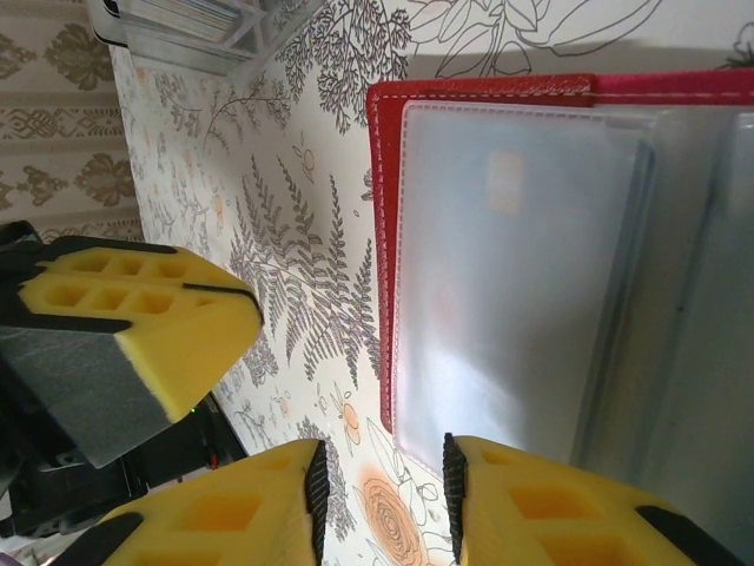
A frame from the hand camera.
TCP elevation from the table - 3.5cm
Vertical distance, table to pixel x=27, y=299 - 9.1cm
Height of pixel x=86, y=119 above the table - 2.8cm
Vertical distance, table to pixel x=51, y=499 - 12.8cm
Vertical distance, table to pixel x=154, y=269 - 5.7cm
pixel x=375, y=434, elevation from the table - 0.0cm
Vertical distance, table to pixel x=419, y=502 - 0.0cm
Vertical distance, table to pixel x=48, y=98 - 6.1cm
